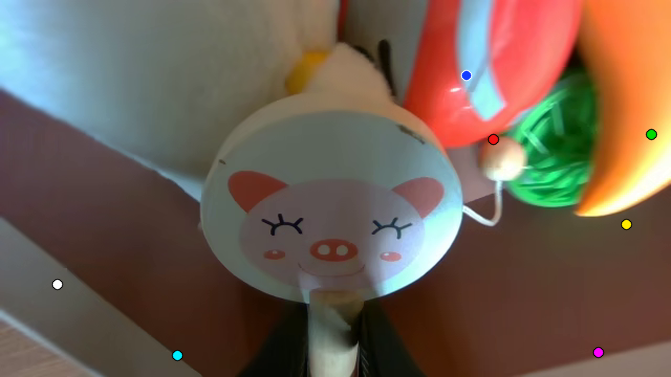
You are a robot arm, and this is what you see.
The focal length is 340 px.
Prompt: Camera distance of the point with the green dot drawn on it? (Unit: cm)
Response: 7.5 centimetres

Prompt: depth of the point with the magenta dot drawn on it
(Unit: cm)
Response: 9.9 centimetres

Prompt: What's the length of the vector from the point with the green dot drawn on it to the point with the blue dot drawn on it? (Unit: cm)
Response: 4.4 centimetres

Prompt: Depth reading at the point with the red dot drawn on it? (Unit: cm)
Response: 11.3 centimetres

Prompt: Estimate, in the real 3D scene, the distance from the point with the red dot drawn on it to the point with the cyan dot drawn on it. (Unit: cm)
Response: 11.9 centimetres

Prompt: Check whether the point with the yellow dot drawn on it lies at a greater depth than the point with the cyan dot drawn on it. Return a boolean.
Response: True

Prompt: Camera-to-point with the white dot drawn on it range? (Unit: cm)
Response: 7.8 centimetres

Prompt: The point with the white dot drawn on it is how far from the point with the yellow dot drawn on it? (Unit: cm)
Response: 17.4 centimetres

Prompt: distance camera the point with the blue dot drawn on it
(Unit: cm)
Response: 7.6 centimetres

